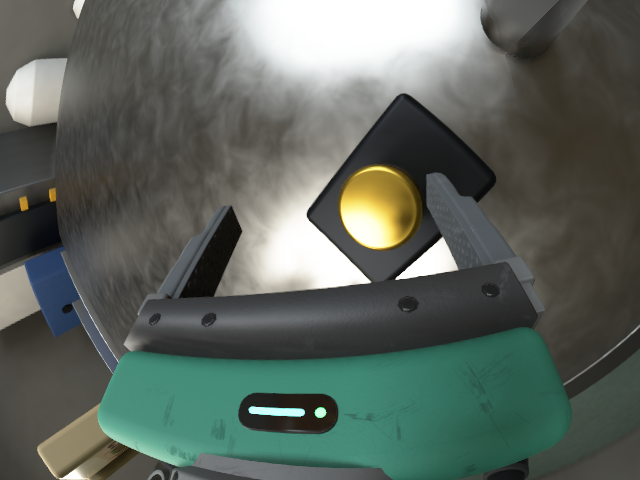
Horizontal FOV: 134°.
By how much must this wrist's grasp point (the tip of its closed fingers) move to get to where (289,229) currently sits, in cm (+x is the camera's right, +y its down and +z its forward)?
(-4.0, 0.8, 16.7)

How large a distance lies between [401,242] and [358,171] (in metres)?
0.05

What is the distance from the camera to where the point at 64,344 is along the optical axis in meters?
2.04

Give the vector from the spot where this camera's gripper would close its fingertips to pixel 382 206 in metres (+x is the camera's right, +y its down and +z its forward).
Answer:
(0.034, 0.000, 0.012)

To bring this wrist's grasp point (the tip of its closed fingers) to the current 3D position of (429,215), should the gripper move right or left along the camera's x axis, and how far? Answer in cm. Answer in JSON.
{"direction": "right", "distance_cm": 7.8}

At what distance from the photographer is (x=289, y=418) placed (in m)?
0.04

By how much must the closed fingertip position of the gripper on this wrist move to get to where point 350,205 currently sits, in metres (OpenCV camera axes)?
(0.015, -0.001, 0.021)

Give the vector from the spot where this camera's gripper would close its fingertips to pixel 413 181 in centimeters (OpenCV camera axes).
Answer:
(5.2, -1.5, 0.4)

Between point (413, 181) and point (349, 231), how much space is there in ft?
0.17

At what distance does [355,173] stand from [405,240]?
5.2 centimetres

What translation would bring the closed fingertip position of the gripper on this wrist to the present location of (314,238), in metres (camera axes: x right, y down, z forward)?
(-0.011, 0.019, 0.155)

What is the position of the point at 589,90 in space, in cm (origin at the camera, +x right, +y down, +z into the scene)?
(23.8, -13.2, 12.9)

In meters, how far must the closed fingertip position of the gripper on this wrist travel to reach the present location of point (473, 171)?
0.11

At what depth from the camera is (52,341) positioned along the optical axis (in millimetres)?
1943

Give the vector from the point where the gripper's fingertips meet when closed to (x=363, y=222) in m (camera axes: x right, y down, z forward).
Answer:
(0.023, 0.009, 0.021)

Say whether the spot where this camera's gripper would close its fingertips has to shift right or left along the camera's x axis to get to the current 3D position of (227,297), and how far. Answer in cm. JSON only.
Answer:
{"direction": "left", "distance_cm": 3.0}

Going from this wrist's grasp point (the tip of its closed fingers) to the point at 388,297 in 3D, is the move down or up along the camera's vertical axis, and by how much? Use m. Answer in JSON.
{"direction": "down", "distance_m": 0.034}

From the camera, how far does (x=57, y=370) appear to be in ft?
5.89

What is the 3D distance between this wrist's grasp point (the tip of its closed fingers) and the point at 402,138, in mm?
85

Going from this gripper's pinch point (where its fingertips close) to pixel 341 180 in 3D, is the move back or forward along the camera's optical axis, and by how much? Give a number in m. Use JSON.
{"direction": "forward", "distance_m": 0.066}
